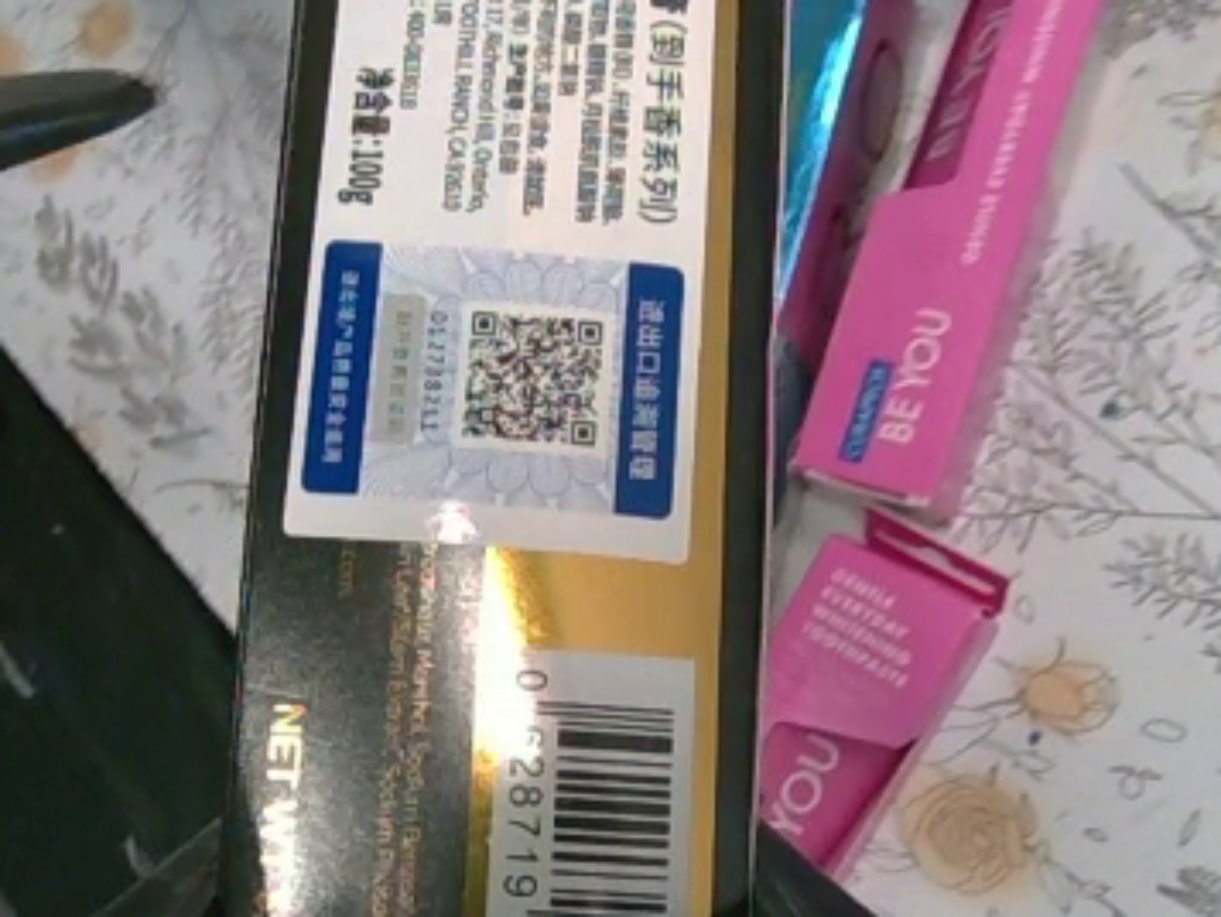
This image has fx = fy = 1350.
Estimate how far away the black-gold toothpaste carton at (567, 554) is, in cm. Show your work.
True span ~ 4.4 cm
Edges: (247, 544), (759, 560)
Span in the image = sqrt((759 - 247)**2 + (560 - 544)**2) = 512 px
Distance = focal length * true span / span in the image = 1350 * 4.4 / 512 = 11.6 cm
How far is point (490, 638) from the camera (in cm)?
11.4
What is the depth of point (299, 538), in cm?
11.6
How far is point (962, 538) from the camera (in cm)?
31.3
